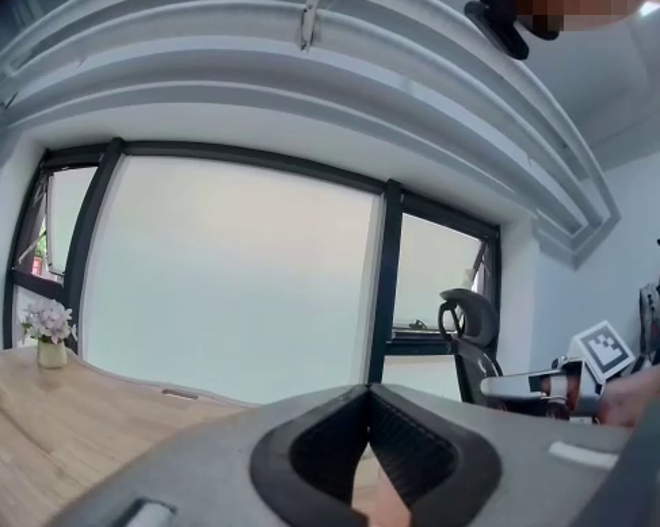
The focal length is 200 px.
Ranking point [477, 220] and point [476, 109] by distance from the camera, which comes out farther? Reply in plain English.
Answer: That would be point [477, 220].
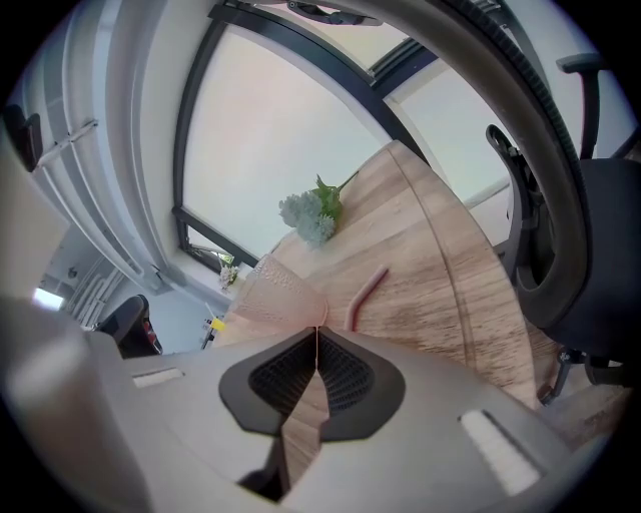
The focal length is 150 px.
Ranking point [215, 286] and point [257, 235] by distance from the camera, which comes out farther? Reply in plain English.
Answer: That would be point [215, 286].
